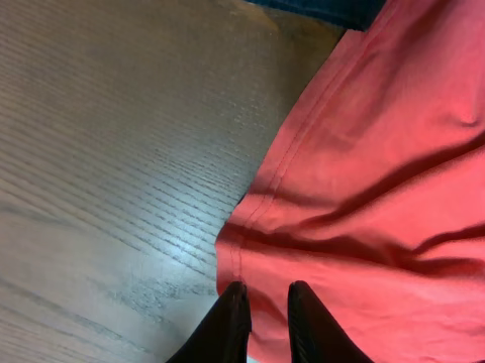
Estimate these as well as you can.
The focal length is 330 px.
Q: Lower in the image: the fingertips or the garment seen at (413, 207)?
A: In the image, the fingertips appear lower than the garment seen at (413, 207).
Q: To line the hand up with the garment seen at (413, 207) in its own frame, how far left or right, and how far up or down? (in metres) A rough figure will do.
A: Shift 0.11 m to the right and 0.05 m down.
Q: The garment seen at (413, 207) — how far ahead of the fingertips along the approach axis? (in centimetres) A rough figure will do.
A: Approx. 14 cm.
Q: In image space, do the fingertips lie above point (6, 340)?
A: Yes.
